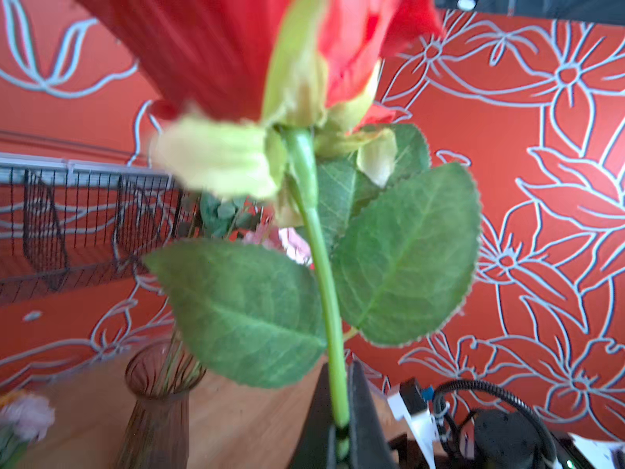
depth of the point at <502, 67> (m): 0.54
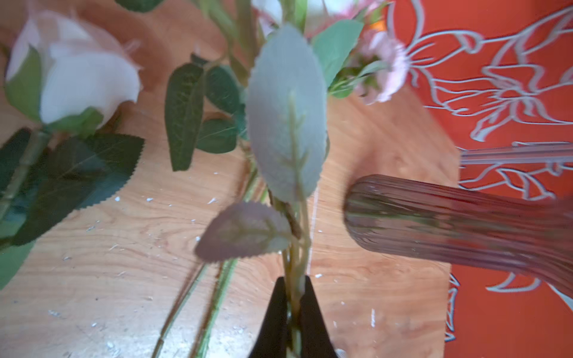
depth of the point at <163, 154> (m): 0.16
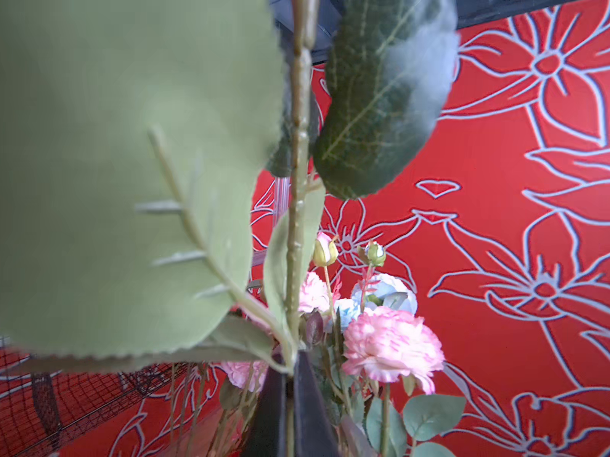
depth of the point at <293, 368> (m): 0.08
